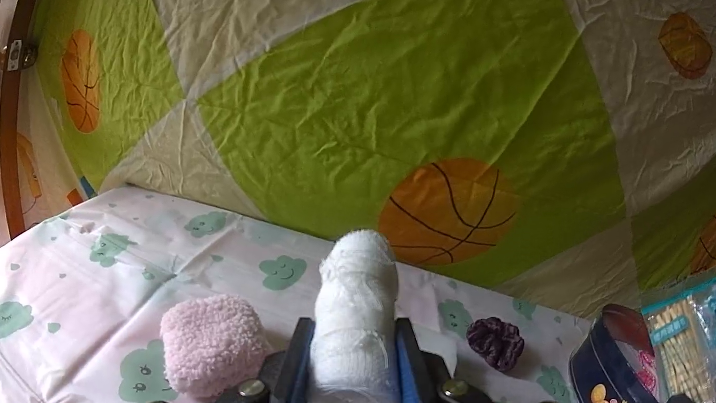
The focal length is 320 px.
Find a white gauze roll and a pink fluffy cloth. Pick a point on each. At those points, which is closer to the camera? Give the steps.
White gauze roll: pixel (352, 348), depth: about 9.6 cm
Pink fluffy cloth: pixel (215, 339), depth: about 17.3 cm
Depths: 9.6 < 17.3
Closer to the camera: white gauze roll
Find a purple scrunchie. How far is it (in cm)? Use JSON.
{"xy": [497, 339], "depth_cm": 26.6}
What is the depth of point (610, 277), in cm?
37.4
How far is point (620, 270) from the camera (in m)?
0.366
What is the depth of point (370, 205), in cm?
34.3
